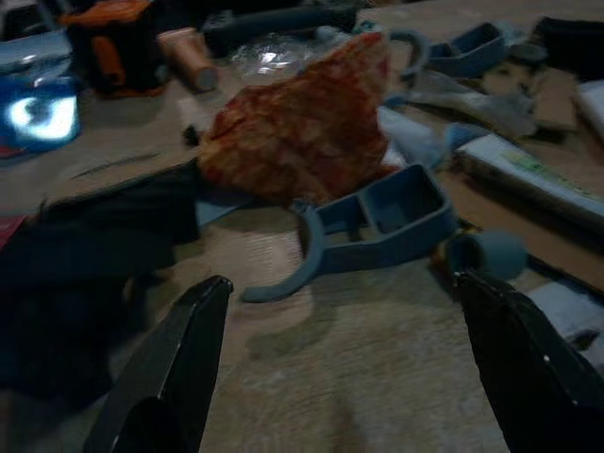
Prompt: Compute the depth of the crumpled red wrapper located at (302, 127) in camera coordinates. Use cm.
Response: about 25.8 cm

Prompt: Between point (513, 215) and point (560, 138), what's the distance, in cm?
Response: about 12.3 cm

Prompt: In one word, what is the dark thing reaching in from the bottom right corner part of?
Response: Gripper

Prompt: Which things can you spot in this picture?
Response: I can see a crumpled reddish item, blue-grey hooked plastic parts, a short grey cylinder, dark fabric, clear plastic and the dark fingers of a gripper.

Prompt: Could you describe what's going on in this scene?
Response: It's a dimly lit, cluttered surface strewn with plastic parts, wrappers and other odds and ends. Two dark gripper fingers reach in from the bottom edge. Nothing appears to be held between them.

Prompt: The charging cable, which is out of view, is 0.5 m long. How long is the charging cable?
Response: The charging cable is 0.5 m long.

Prompt: How far is the crumpled red wrapper located at (302, 127) located from point (92, 180), in cm?
Response: about 15.3 cm

Prompt: Where along the depth axis is point (513, 215), counting from the camera, in cm?
Response: about 24.8 cm

